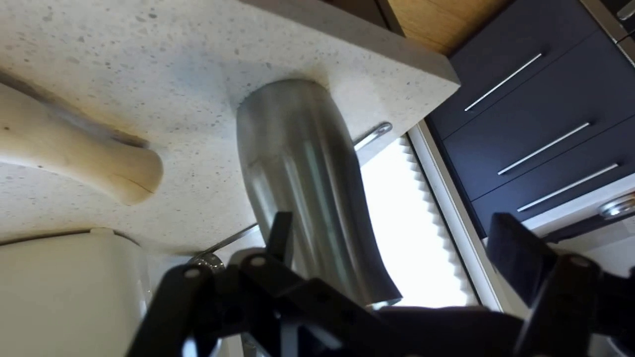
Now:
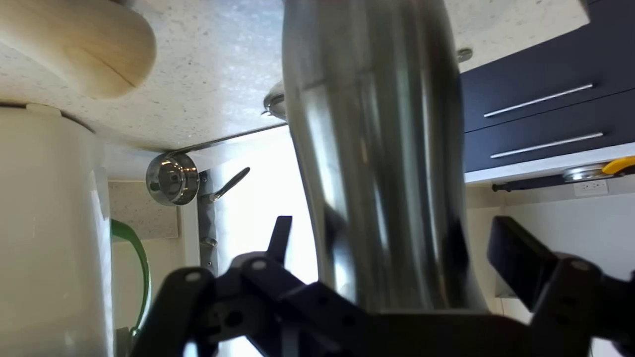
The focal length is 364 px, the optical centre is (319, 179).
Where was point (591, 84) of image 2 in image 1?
[588, 122]
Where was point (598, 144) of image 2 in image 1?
[618, 174]
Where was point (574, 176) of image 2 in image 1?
[611, 212]
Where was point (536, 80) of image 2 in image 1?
[535, 131]
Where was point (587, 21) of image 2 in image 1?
[458, 85]
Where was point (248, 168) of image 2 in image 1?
hidden
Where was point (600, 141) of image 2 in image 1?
[618, 172]
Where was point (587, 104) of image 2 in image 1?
[591, 141]
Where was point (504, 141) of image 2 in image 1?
[524, 193]
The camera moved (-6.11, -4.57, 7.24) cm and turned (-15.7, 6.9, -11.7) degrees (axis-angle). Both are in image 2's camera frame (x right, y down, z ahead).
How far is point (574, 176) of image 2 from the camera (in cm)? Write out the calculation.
Match in image 1: (611, 212)
Lens distortion: small
Corrected for the turn = (611, 212) rotated by (15.7, -6.9, 11.7) degrees = (542, 163)
Shift in x = 542 - 574 = -32 px
Pixels from centre = 542 - 319 = 223 px
Depth = (focal length × move right - pixels from centre × move ahead) / shift = (364 × (-6.11) - 223 × 7.24) / (-32) = (-2224.04 - 1614.52) / (-32) = -3838.56 / (-32) = 120.0 cm
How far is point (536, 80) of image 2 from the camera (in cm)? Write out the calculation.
Match in image 1: (535, 131)
Lens distortion: small
Corrected for the turn = (535, 131) rotated by (15.7, -6.9, 11.7) degrees = (505, 72)
Shift in x = 505 - 536 = -31 px
Pixels from centre = 505 - 319 = 186 px
Depth = (focal length × move right - pixels from centre × move ahead) / shift = (364 × (-6.11) - 186 × 7.24) / (-31) = (-2224.04 - 1346.64) / (-31) = -3570.68 / (-31) = 115.2 cm
